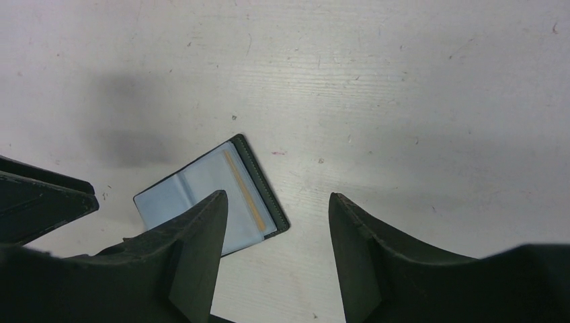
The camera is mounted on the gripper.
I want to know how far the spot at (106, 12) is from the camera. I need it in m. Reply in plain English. The spot at (106, 12) sits about 0.313 m away.
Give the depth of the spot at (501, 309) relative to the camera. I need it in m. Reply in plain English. The camera is 0.038 m from the spot at (501, 309).
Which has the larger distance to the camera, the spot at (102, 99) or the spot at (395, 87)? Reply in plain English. Looks like the spot at (102, 99).
